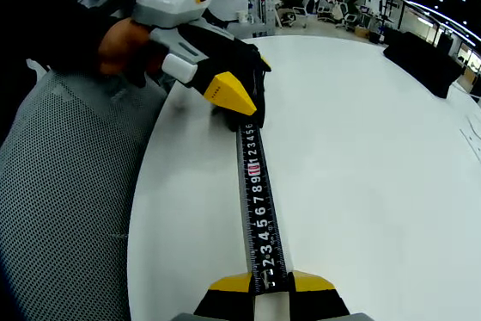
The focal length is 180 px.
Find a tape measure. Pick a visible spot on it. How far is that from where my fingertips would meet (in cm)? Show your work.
Where the fingertips would meet: pixel (271, 270), depth ≈ 12.5 cm
Tape measure: pixel (262, 234), depth ≈ 12.8 cm
Ahead = object depth - fingertip depth = 12.8 - 12.5 = 0.3 cm
Right of the fingertips ≈ -0.7 cm
Down from the fingertips ≈ -2.8 cm
Straight-line distance = √(ahead² + right² + down²) = √(0.3² + (-0.7)² + (-2.8)²) = 2.9 cm
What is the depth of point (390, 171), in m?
0.165
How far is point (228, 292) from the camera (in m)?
0.079
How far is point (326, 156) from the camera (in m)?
0.177
